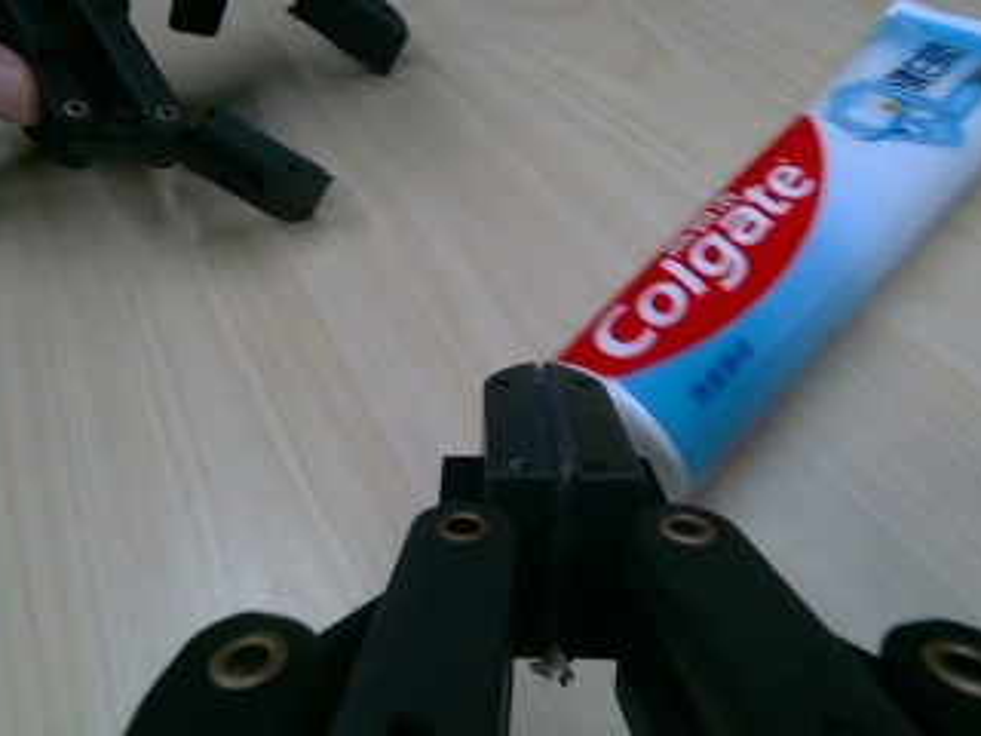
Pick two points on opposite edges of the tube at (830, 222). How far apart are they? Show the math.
Physical size ≈ 4.0 cm
Endpoints: (760, 153), (885, 275)
Size in the image = √((885 − 760)² + (275 − 153)²) = 175 px
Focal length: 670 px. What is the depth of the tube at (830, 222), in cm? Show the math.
Depth = focal length × physical size / size in the image = 670 × 4.0 / 175 = 15.3 cm
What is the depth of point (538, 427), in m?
0.086
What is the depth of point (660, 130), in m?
0.215
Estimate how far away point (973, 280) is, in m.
0.162
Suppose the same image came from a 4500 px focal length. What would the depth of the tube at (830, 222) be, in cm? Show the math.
Depth = focal length × physical size / size in the image = 4500 × 4.0 / 175 = 102.9 cm
